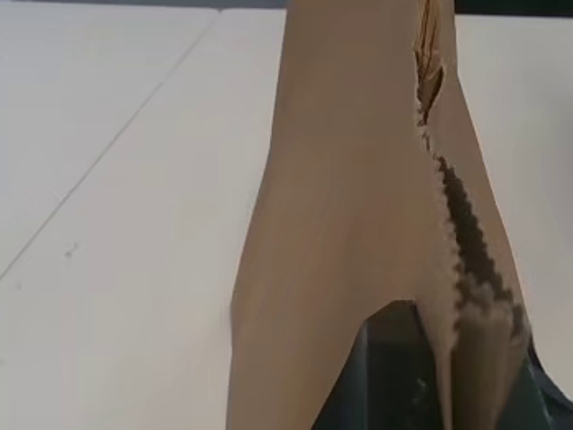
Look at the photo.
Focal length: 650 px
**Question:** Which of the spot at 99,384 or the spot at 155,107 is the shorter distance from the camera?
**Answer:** The spot at 99,384.

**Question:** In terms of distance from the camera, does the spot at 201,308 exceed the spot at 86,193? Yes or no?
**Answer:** No.

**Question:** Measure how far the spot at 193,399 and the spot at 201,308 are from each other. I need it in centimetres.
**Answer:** 4.8 cm.

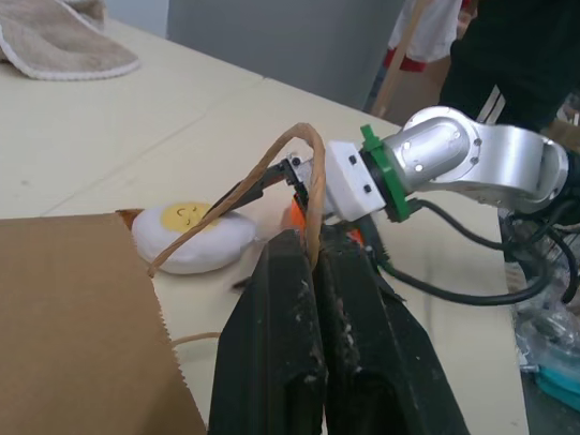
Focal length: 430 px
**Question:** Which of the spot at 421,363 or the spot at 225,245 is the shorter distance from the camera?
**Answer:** The spot at 421,363.

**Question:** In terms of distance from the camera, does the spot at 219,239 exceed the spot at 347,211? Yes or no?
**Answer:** Yes.

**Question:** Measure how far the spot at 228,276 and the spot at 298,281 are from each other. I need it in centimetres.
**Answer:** 26.1 cm.

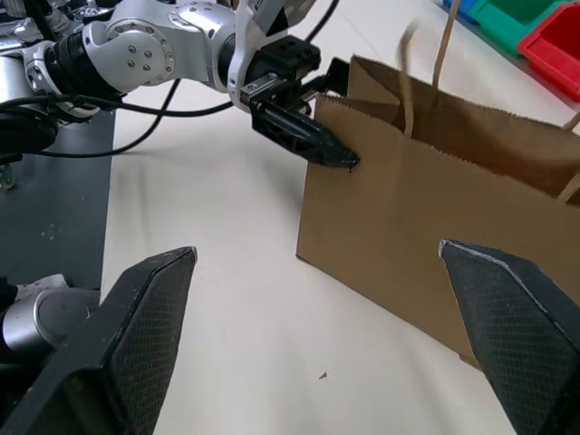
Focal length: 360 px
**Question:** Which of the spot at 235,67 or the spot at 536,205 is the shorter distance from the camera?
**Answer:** The spot at 536,205.

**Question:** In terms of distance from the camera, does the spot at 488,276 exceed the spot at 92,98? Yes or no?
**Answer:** No.

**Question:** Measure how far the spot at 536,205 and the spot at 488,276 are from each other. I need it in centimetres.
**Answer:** 11.0 cm.

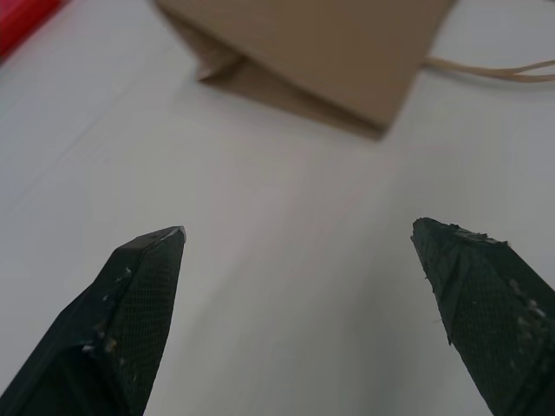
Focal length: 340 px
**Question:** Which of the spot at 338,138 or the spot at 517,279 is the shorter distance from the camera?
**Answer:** The spot at 517,279.

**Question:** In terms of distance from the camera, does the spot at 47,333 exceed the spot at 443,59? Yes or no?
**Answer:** No.

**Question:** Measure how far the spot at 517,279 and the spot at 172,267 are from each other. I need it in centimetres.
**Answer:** 7.8 cm.

